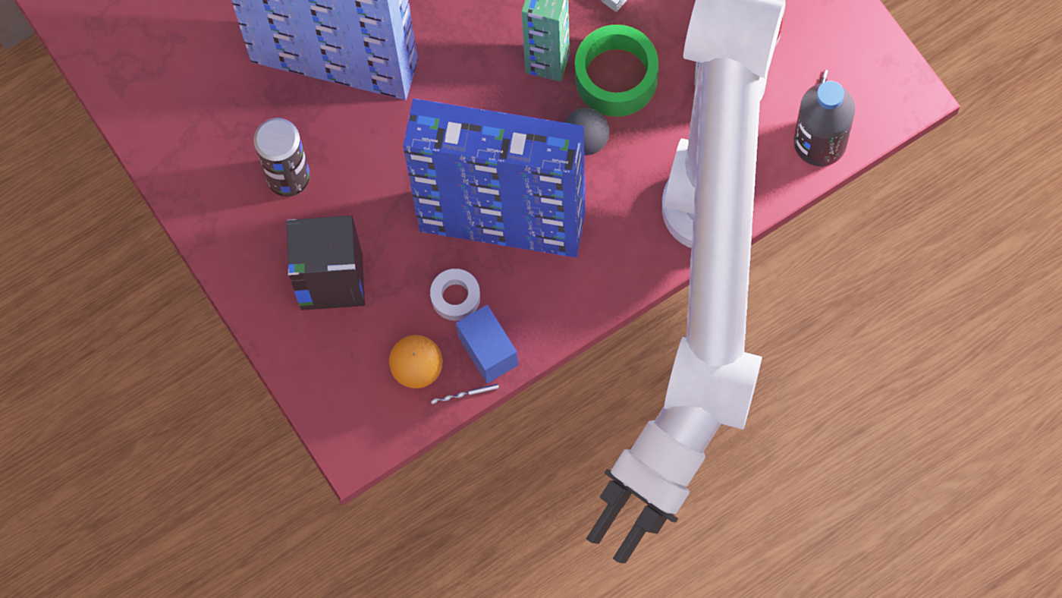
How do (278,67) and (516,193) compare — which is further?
(278,67)

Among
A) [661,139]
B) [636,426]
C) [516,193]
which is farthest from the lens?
[636,426]

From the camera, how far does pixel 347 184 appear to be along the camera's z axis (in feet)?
10.92

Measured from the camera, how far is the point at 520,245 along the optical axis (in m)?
3.29

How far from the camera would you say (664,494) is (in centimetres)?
298.0

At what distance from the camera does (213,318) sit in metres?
4.27

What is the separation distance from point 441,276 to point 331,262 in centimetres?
17.1

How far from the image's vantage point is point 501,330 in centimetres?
320.8

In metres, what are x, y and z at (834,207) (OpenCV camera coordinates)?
(0.473, -0.142, 4.297)

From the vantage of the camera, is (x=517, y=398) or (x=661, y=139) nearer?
(x=661, y=139)

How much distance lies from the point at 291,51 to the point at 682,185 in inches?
19.87

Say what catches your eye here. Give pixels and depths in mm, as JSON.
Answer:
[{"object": "bottle", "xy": [824, 124], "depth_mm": 3207}, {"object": "box", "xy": [496, 177], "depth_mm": 3070}]

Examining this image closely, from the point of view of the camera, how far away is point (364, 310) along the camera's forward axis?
328.0 cm

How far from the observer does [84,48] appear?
133.44 inches

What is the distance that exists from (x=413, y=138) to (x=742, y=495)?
130.6 centimetres

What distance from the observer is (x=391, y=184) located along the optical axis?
3327 mm

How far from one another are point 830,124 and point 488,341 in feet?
1.54

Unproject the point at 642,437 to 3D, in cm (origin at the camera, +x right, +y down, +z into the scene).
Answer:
(12.1, 15.0, 299.1)
